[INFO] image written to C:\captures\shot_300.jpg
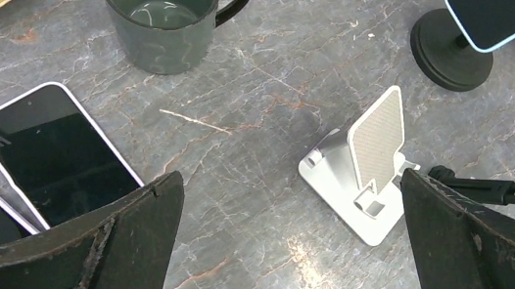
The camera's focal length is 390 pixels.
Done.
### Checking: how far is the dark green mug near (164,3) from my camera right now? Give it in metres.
0.372 m

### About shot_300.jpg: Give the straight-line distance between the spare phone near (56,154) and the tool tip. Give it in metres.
0.250 m

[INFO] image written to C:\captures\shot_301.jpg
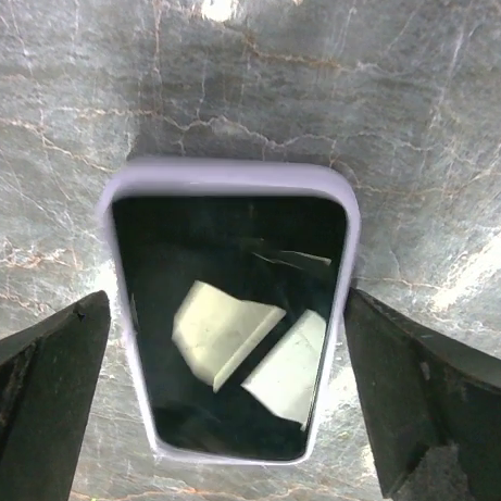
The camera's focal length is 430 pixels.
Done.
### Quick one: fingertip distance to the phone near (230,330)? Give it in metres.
0.012 m

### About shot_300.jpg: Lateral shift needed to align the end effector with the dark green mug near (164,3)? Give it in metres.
left 0.127 m

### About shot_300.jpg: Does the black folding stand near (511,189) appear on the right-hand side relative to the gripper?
yes

